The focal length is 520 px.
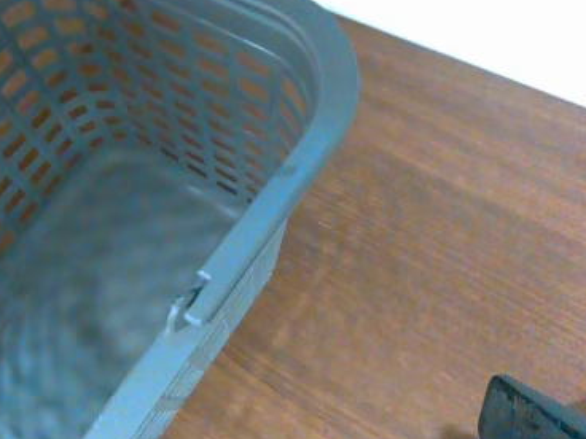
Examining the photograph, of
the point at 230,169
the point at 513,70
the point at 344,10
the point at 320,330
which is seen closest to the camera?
the point at 230,169

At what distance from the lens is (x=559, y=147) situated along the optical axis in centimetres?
56.8

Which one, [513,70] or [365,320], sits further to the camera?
[513,70]

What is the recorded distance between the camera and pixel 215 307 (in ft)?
0.690

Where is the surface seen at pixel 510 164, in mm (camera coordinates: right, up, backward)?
(221, 56, -561)

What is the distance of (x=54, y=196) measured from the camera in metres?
0.497

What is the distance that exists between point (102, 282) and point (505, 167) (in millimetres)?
422

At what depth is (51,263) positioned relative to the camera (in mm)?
479

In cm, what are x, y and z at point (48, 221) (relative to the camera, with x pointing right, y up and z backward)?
(-24.6, -0.2, -49.4)

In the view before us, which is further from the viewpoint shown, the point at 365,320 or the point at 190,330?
the point at 365,320

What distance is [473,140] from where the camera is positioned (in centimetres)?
57.3

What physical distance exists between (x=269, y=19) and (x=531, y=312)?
36.9 cm

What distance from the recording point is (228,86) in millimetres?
348

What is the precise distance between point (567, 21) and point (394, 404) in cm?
39.0

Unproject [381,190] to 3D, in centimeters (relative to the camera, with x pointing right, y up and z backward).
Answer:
(8.9, 3.0, -55.1)

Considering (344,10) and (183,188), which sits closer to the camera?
(183,188)

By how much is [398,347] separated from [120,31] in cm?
36.0

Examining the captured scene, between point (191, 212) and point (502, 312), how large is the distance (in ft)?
1.005

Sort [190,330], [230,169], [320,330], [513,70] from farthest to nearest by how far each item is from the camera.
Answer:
[513,70] > [320,330] > [230,169] > [190,330]

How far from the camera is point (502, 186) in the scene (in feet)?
1.809

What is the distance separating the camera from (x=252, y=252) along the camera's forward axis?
22.1 centimetres

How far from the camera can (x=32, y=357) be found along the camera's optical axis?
44.6 centimetres
